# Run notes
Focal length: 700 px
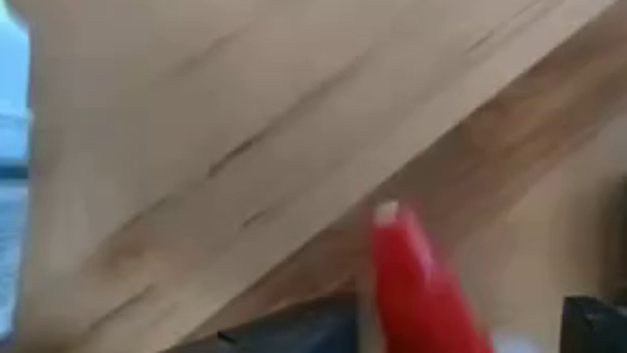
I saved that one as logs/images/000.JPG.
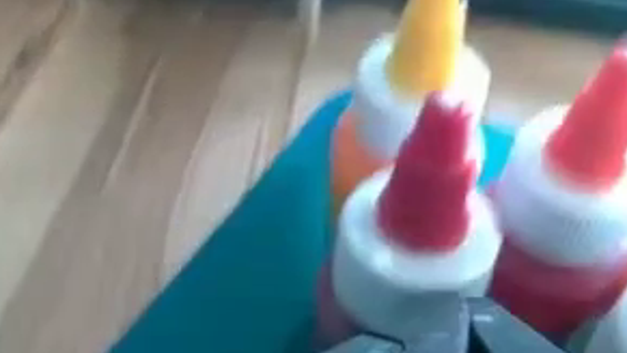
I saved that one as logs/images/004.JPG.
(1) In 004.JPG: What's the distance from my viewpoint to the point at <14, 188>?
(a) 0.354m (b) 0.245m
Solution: b
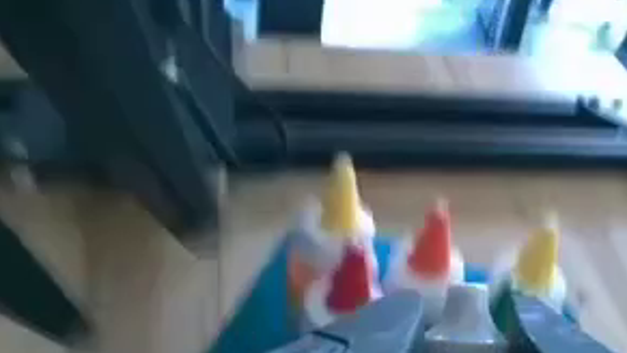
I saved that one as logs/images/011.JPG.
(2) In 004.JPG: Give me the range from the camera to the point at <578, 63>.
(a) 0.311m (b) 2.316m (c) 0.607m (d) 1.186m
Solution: a
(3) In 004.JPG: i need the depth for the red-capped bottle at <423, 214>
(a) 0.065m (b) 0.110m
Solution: b
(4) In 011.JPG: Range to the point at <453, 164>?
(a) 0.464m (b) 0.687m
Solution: a
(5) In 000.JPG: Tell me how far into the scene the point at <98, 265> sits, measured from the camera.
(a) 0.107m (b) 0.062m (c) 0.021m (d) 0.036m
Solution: a
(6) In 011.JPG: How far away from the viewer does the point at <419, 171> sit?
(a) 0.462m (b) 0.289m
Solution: a
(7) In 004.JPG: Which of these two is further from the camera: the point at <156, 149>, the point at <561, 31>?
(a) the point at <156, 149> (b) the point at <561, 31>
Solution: b
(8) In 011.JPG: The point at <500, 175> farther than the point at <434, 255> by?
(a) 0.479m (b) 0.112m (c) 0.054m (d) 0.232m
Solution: d
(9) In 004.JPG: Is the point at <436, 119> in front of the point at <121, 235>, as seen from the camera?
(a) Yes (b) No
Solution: a
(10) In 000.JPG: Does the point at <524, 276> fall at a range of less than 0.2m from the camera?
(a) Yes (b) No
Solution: a
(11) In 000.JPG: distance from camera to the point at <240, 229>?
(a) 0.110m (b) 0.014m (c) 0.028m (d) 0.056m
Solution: a
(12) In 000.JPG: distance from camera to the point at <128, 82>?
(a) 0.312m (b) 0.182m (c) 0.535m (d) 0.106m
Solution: d
